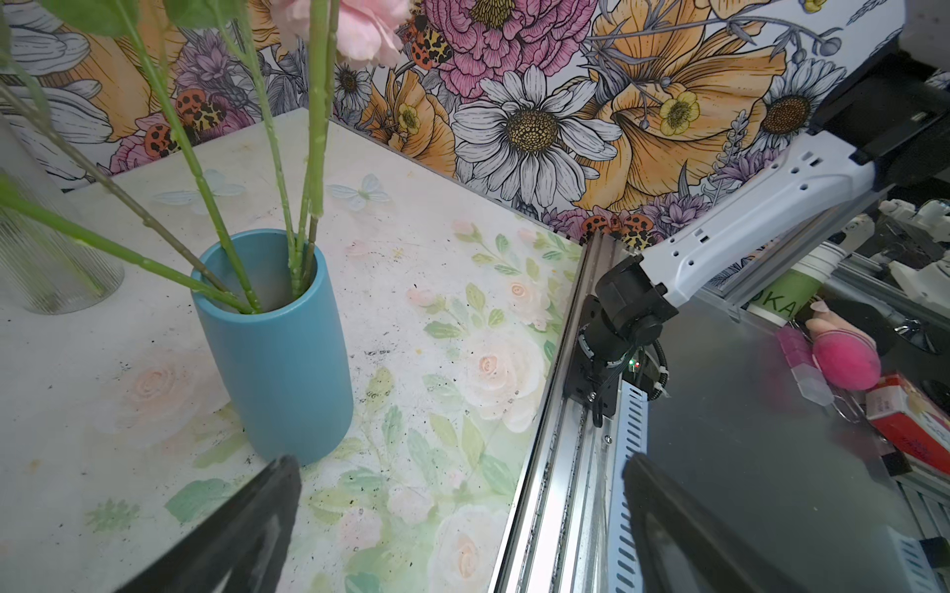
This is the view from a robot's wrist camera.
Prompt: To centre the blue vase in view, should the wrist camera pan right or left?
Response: Left

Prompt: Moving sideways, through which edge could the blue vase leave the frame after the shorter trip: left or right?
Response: Left

